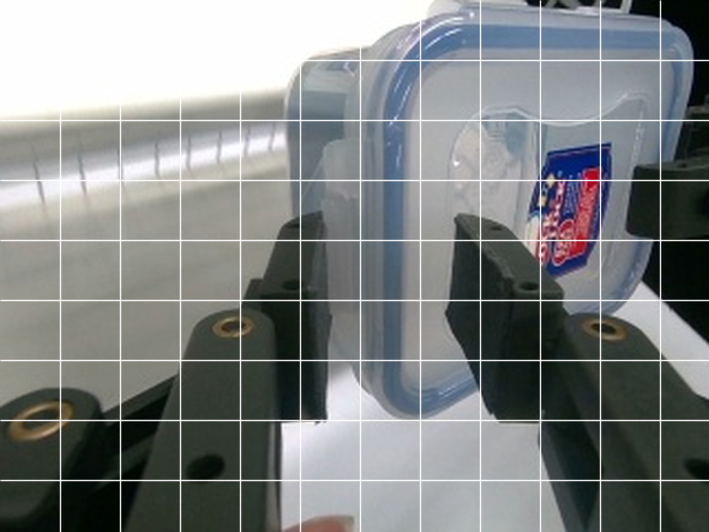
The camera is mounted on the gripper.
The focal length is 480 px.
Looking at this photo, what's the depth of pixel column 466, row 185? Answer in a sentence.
The camera sees pixel column 466, row 185 at a depth of 12.6 centimeters.

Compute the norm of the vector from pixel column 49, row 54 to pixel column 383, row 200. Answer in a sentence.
The vector from pixel column 49, row 54 to pixel column 383, row 200 has a length of 36.4 centimeters.

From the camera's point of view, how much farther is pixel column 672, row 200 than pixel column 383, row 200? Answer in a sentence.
The difference in camera distance, pixel column 672, row 200 minus pixel column 383, row 200, is 3.5 centimeters.

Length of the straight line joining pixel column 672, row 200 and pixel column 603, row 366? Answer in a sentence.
The Euclidean distance from pixel column 672, row 200 to pixel column 603, row 366 measures 9.8 centimeters.

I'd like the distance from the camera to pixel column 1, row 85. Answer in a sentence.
In this image, the depth of pixel column 1, row 85 is roughly 33.9 centimeters.

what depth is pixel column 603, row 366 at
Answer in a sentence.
The depth of pixel column 603, row 366 is 6.5 centimeters.

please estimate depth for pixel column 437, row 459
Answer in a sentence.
As far as I can tell, pixel column 437, row 459 is 32.1 centimeters from the camera.

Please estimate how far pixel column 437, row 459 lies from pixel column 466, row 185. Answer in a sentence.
The estimated distance from pixel column 466, row 185 to pixel column 437, row 459 is 24.8 centimeters.

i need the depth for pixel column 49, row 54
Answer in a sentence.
Pixel column 49, row 54 is at a depth of 34.9 centimeters.

